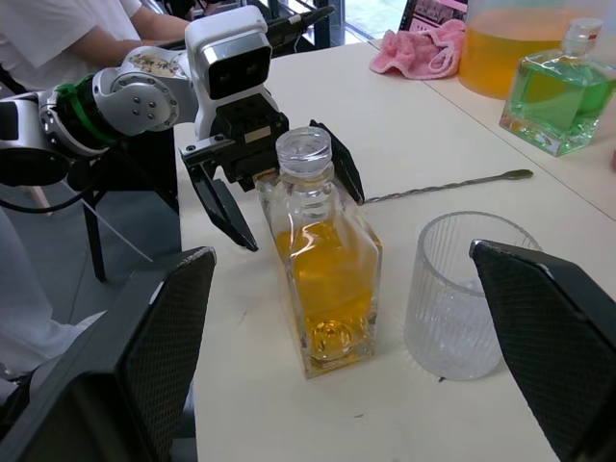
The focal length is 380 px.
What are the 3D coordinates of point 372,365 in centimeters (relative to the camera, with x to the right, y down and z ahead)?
(4.6, 9.7, 26.5)

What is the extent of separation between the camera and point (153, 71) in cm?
29.2

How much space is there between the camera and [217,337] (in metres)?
0.29

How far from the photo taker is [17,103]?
30.7 centimetres

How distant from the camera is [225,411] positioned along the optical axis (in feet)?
0.81

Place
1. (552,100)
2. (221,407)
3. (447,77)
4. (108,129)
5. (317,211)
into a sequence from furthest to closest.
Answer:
(447,77) > (552,100) > (108,129) > (221,407) > (317,211)

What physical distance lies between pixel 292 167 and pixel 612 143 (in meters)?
0.46

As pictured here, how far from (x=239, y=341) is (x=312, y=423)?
0.08 metres

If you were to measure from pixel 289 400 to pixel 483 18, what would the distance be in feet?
1.70

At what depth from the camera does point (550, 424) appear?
0.238 feet

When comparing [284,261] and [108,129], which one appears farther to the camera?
[108,129]

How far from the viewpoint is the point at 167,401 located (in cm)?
7.1

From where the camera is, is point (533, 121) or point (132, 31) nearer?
point (533, 121)

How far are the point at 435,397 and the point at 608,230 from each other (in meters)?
0.24

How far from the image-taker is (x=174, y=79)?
11.40 inches

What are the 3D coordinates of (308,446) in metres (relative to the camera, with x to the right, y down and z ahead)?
(0.001, 0.133, 0.229)

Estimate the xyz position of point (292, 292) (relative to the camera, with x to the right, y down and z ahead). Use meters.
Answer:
(-0.008, 0.035, 0.207)

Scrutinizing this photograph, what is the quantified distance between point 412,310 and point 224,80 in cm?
18.6

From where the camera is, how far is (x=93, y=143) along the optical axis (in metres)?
0.33

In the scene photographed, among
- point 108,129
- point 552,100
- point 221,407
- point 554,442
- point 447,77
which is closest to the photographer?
point 554,442

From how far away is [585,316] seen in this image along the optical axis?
0.06 meters

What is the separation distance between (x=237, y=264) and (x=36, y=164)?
190mm

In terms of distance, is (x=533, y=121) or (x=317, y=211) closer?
(x=317, y=211)
